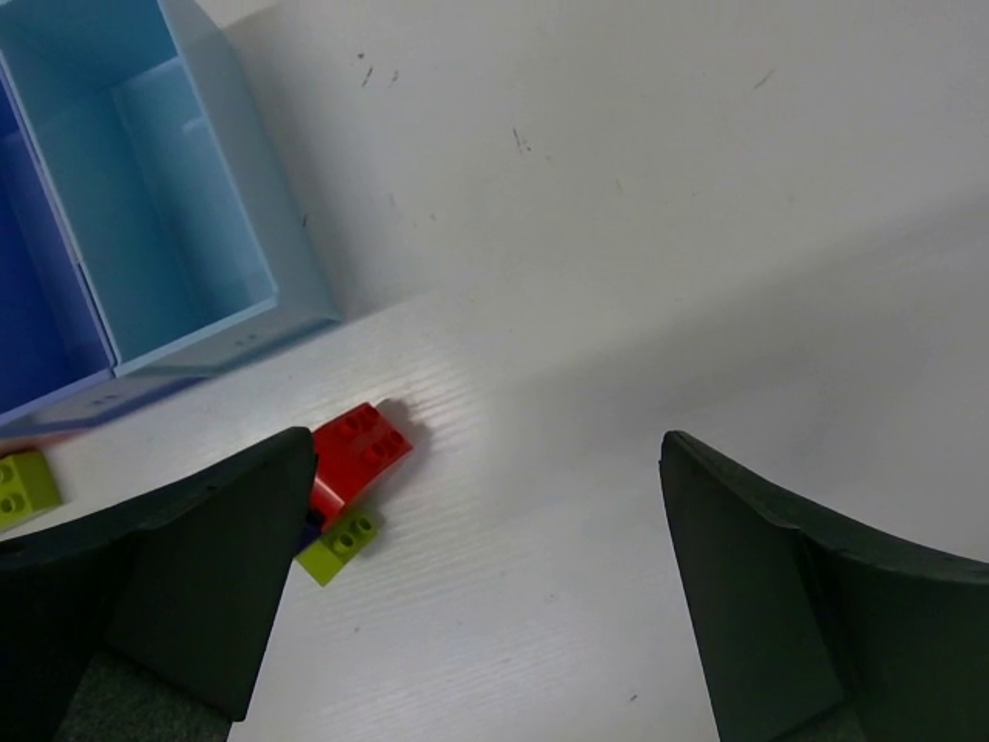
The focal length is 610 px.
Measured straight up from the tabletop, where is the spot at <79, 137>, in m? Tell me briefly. It's 0.046 meters up.
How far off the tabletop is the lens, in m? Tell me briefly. It's 0.301 meters up.
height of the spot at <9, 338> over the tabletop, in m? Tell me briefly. Its height is 0.035 meters.
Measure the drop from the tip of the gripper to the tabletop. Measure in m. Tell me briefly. I'd estimate 0.152 meters.
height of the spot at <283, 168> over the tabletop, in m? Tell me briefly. Its height is 0.000 meters.
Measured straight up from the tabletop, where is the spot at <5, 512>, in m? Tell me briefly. Its height is 0.019 meters.
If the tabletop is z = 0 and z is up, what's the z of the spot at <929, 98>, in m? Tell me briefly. It's 0.000 meters up.
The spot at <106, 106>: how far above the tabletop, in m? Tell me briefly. It's 0.017 meters up.
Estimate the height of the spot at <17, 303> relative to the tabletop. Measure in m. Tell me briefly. Its height is 0.024 meters.
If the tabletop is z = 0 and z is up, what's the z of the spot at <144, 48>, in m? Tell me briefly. It's 0.021 meters up.
